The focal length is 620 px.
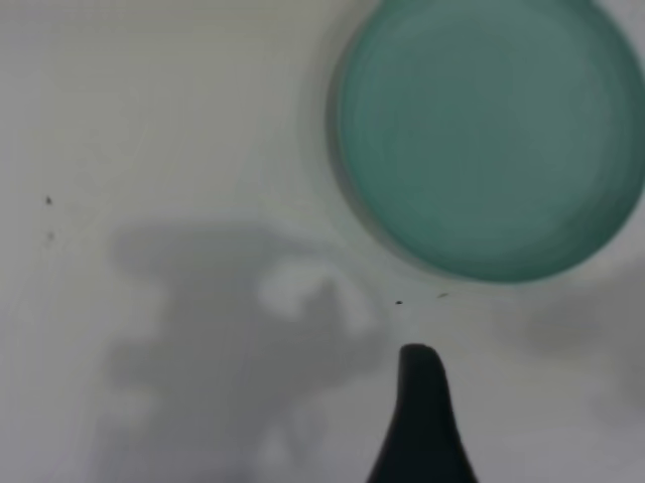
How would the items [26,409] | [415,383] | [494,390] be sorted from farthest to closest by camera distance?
[494,390] → [26,409] → [415,383]

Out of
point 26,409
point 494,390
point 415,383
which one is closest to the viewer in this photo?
point 415,383

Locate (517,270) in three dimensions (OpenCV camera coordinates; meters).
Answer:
(0.116, 0.013, 0.383)

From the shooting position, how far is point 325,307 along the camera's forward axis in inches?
14.82

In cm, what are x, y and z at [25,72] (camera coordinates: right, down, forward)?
(-17.4, -10.1, 35.7)

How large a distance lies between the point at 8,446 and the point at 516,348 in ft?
0.998

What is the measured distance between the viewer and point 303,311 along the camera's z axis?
374 millimetres

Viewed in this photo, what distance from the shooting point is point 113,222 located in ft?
1.182

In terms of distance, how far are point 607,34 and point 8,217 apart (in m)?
0.388

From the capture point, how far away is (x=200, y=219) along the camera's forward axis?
36.8 cm

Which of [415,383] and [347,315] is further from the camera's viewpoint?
[347,315]

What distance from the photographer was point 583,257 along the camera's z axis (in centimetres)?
38.7

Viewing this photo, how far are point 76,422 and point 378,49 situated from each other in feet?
0.927

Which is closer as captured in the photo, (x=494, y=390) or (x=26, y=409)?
(x=26, y=409)

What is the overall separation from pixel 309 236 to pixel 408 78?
0.386ft

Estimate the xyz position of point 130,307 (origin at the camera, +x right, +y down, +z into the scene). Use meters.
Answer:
(-0.115, 0.034, 0.360)

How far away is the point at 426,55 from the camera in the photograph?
15.38 inches

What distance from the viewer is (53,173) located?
0.357m

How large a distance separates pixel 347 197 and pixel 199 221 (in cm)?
9.1

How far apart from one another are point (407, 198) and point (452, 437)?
0.979 ft

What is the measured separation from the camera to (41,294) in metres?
0.353

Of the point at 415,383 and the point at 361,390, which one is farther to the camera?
the point at 361,390

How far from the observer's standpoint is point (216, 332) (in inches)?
14.42
